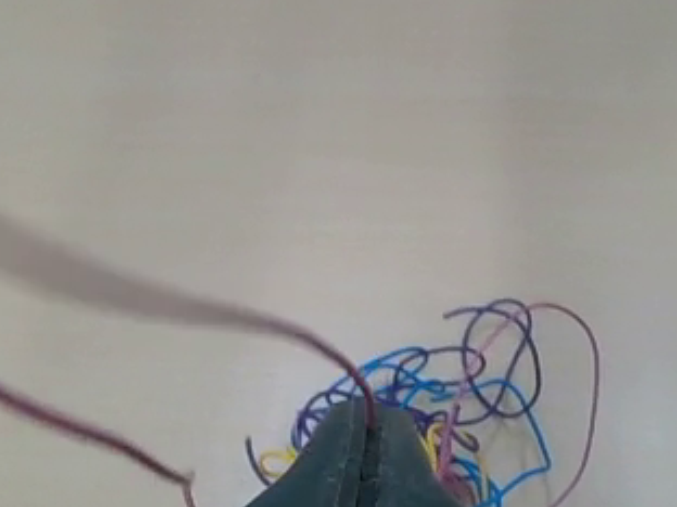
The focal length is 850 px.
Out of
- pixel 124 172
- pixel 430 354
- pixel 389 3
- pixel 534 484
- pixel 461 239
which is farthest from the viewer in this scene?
pixel 389 3

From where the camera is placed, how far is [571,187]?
0.409 m

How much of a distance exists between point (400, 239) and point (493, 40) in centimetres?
15.0

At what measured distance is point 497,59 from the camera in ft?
1.535

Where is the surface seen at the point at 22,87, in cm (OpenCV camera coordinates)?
(-16.8, -8.8, 47.7)

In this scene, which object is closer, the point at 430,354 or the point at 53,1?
the point at 430,354

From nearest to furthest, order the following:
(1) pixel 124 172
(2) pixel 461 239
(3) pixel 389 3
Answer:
(2) pixel 461 239
(1) pixel 124 172
(3) pixel 389 3

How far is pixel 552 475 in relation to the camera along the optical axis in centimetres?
31.9

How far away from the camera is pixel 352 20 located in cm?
49.5

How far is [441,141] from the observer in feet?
1.419

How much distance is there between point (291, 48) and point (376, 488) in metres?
0.409

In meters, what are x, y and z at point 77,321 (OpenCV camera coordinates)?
(-0.114, 0.030, 0.380)

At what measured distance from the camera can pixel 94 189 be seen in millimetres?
428

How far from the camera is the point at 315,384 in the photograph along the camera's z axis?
0.352 metres

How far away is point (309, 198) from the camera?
415mm

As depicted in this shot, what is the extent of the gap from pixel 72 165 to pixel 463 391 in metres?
0.228

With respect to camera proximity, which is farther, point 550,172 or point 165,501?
point 550,172

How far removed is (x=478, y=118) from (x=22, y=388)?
25.3cm

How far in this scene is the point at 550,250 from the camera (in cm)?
38.6

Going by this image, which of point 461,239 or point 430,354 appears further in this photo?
point 461,239

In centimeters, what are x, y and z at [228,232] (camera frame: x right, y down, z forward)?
(-5.1, -0.9, 40.5)

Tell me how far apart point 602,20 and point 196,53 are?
0.228 metres

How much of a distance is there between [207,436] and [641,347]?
185 millimetres
